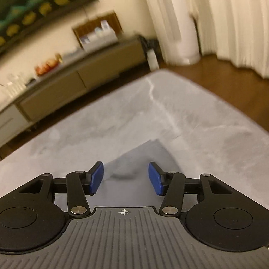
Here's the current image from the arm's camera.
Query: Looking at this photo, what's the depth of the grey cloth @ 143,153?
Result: It's 0.23 metres away.
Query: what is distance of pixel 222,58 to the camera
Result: I'd say 1.22 metres.
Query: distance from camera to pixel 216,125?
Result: Roughly 0.22 metres from the viewpoint.
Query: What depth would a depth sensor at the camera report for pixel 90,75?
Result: I'd estimate 1.13 metres.
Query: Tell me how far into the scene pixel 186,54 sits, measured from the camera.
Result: It's 1.28 metres away.
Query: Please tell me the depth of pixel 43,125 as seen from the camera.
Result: It's roughly 1.28 metres from the lens.
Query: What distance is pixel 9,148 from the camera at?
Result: Maybe 1.24 metres.
